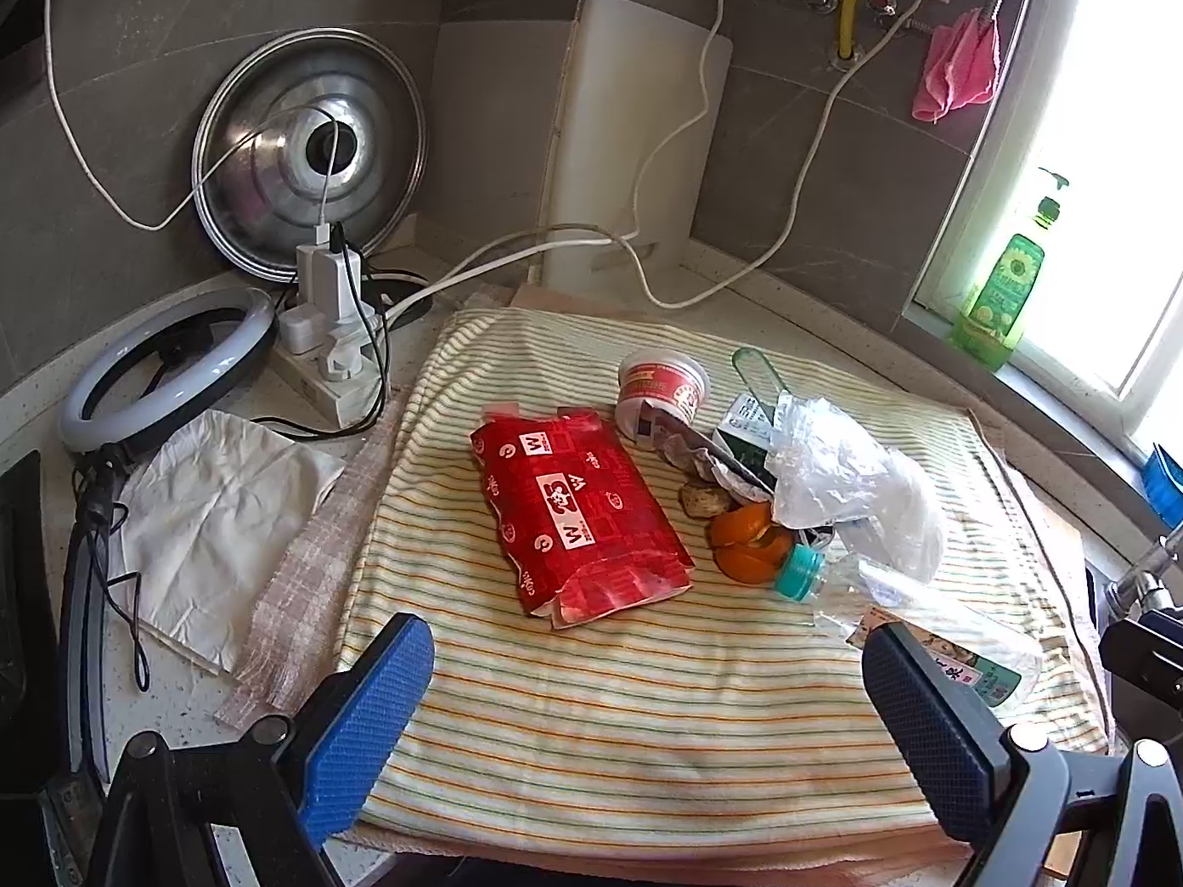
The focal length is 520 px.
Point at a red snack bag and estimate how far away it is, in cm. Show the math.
Pixel: (576, 512)
Opposite edges: (497, 533), (645, 485)
Span in pixels = sqrt((645 - 497)^2 + (533 - 485)^2) = 156 px
Real span: about 9.9 cm
Depth = focal length * real span / span in pixels = 520 * 9.9 / 156 = 33.0 cm
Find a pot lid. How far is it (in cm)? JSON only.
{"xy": [308, 151], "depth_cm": 38.1}
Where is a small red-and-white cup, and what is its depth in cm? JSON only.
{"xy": [662, 389], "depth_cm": 36.8}
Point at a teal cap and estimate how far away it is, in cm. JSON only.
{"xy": [799, 573], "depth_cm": 29.0}
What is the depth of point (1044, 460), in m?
0.55
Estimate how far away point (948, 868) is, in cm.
20.9
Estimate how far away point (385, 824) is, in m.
0.18
